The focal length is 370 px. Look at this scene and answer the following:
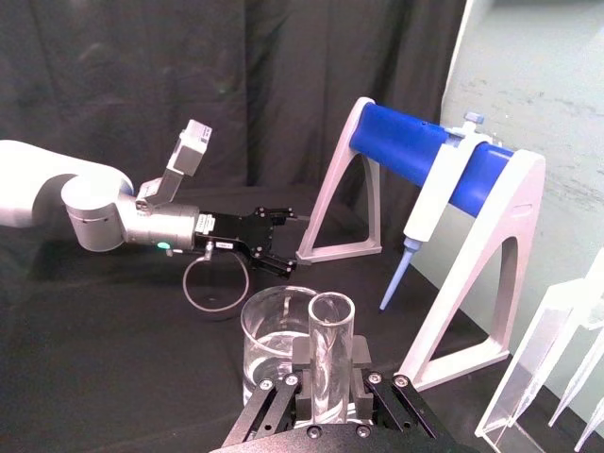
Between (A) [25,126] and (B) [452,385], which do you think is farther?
(A) [25,126]

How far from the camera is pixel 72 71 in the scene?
721mm

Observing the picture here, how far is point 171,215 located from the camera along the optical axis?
0.452 meters

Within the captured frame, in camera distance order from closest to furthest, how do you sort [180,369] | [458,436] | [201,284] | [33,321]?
[458,436]
[180,369]
[33,321]
[201,284]

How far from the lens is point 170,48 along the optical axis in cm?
74.6

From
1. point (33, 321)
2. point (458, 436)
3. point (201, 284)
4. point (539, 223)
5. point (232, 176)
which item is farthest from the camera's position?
point (232, 176)

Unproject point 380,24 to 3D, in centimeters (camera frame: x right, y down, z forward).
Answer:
(17.8, -45.7, 82.8)

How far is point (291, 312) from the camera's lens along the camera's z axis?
38.8 cm

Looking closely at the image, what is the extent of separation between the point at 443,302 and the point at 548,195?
1.635ft

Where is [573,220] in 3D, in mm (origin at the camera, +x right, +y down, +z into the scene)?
(504, -13, 683)

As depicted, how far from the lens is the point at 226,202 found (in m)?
0.847

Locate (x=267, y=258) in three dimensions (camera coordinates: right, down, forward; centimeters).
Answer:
(-4.2, 3.9, 46.5)

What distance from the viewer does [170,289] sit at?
54.6 cm

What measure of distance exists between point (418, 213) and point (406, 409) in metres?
0.291

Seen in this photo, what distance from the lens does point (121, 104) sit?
0.774m

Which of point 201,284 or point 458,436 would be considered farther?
point 201,284

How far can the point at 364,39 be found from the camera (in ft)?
2.747

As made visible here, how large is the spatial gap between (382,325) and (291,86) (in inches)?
22.83

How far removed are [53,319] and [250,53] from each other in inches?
24.64

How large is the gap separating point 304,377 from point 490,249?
28.0 cm

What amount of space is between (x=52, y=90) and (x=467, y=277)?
0.818 m

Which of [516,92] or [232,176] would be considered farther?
[232,176]

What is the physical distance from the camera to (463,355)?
468 mm
